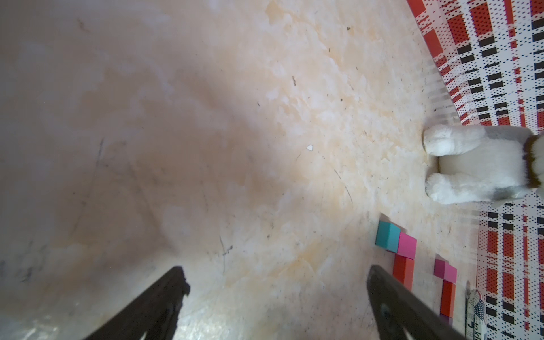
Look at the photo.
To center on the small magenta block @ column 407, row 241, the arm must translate right.
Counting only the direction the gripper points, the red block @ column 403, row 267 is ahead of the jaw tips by 11.4 cm.
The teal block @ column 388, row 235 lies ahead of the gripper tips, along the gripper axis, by 11.3 cm.
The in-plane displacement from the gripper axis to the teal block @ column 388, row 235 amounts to 14.1 cm right and 8.8 cm down.
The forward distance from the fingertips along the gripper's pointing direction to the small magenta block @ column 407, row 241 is 13.0 cm.
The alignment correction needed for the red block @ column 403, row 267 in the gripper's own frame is 17.8 cm right and 14.5 cm down.
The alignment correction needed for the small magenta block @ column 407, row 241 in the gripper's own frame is 18.4 cm right and 11.5 cm down.
